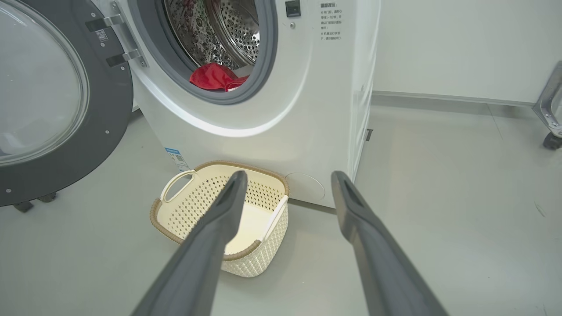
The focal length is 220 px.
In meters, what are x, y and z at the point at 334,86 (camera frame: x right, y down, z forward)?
(0.097, -0.152, 0.371)

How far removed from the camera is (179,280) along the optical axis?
0.197 ft

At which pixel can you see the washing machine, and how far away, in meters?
(307, 109), 0.420 meters

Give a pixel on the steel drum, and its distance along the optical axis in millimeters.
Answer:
(228, 21), 752 millimeters

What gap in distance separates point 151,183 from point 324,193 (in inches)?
26.53

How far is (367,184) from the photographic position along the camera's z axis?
685 millimetres

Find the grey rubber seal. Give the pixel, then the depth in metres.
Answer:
[268, 57], 0.398 metres

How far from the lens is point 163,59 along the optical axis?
19.80 inches

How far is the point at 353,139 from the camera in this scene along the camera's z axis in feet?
1.544

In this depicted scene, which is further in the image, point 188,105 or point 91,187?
point 91,187

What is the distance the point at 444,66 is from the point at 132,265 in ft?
4.114

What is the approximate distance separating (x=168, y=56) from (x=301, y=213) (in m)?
0.534

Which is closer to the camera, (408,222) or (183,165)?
(408,222)

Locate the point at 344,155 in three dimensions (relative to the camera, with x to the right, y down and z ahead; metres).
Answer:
(0.142, -0.041, 0.462)

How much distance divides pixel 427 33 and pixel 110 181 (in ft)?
4.513

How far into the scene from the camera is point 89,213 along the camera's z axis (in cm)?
76.5

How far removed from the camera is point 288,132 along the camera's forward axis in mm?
476

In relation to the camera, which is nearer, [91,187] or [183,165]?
[183,165]

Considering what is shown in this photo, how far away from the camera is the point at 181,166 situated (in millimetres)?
761

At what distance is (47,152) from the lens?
0.426 metres
